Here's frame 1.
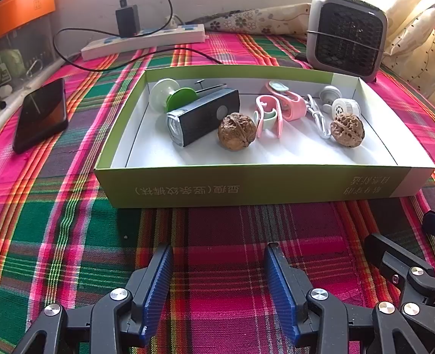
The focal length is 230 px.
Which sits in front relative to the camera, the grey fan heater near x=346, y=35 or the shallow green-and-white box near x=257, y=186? Looks like the shallow green-and-white box.
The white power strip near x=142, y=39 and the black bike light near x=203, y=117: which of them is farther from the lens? It's the white power strip.
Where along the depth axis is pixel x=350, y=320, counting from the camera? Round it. Around 6 cm.
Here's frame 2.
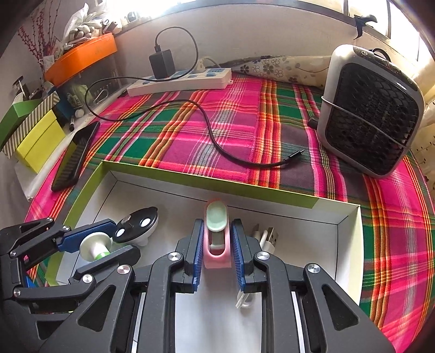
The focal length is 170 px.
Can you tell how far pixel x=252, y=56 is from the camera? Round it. Its depth is about 32 cm.
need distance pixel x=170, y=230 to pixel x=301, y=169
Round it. About 14 cm.
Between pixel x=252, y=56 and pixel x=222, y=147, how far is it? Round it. approx 31 cm
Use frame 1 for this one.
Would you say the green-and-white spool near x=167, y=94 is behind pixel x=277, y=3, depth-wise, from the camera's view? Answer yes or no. No.
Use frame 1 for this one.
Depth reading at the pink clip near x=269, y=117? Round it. The camera is 20 cm from the pink clip near x=269, y=117.
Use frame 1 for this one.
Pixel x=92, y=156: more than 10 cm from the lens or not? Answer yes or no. Yes.
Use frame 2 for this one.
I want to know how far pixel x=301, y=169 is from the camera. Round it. 16 cm, roughly.
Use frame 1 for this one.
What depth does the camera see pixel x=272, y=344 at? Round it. About 9 cm from the camera.
